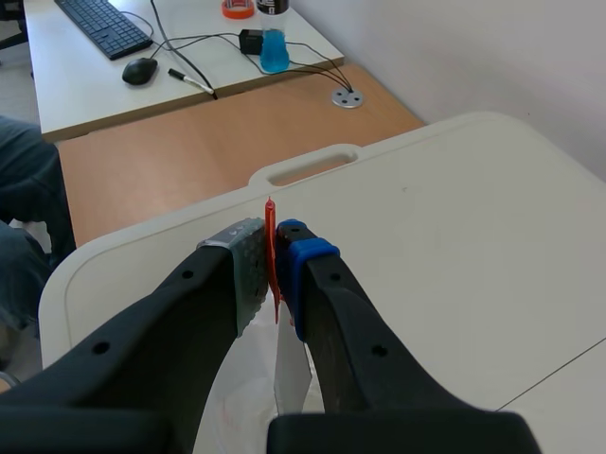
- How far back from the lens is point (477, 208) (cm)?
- From the lens, point (477, 208) is about 36.5 centimetres away.
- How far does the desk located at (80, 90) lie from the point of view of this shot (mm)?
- The depth of the desk located at (80, 90) is 808 millimetres.
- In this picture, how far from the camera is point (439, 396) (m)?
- Point (439, 396) lies at roughly 0.057 metres from the camera.
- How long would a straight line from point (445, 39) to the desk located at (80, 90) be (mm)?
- From point (445, 39) to the desk located at (80, 90) it is 764 millimetres.
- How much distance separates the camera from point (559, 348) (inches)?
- The camera sees point (559, 348) at a depth of 11.1 inches.
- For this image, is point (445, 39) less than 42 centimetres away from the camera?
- No
